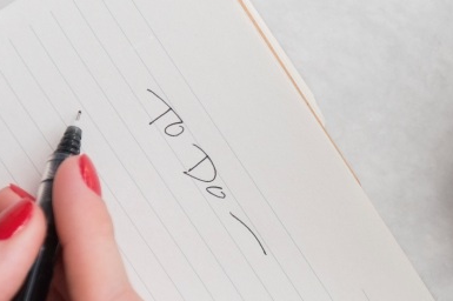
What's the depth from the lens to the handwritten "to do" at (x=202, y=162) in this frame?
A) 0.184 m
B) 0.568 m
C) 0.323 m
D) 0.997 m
C

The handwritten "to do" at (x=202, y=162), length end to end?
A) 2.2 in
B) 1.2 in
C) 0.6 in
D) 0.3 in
A

